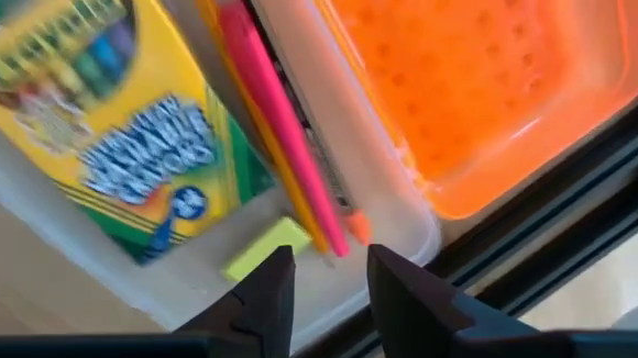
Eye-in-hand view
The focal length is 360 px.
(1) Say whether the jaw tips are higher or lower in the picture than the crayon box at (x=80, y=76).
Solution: The jaw tips are lower in the picture.
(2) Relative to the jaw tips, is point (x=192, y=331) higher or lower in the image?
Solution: In the image, point (x=192, y=331) appears lower than the jaw tips.
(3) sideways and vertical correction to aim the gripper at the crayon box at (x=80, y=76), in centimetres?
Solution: Move 8.8 centimeters left and 5.3 centimeters up to align with the crayon box.
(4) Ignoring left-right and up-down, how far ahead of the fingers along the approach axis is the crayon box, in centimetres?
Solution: The crayon box: 3.6 centimeters.
